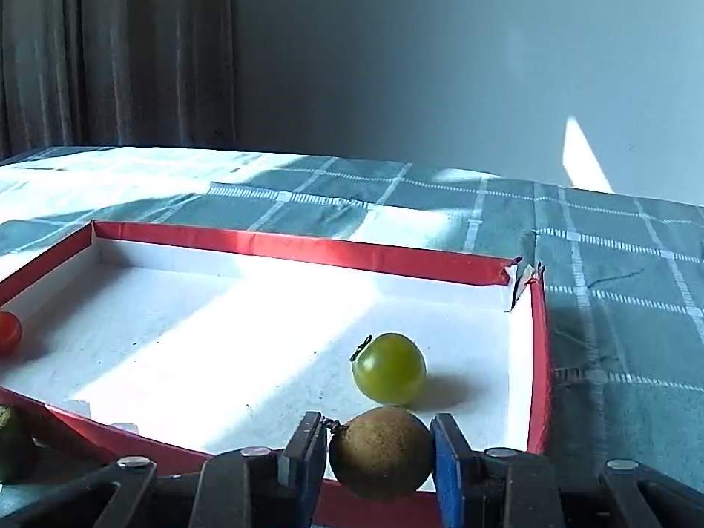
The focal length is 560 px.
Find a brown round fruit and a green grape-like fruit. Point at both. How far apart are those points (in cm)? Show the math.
Brown round fruit: at (380, 453), depth ≈ 12.8 cm
Green grape-like fruit: at (389, 369), depth ≈ 26.2 cm
Offset across the image ≈ 0.5 cm
Depth offset = 26.2 − 12.8 = 13.4 cm
Distance = √(offset across the image² + depth offset²) = √(0.5² + 13.4²) = 13.4 cm
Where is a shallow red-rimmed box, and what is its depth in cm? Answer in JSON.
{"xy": [179, 346], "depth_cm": 30.8}
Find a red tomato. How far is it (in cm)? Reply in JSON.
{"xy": [1, 332], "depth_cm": 27.8}
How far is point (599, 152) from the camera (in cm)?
101.1
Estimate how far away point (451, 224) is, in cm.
48.8
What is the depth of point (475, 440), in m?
0.252
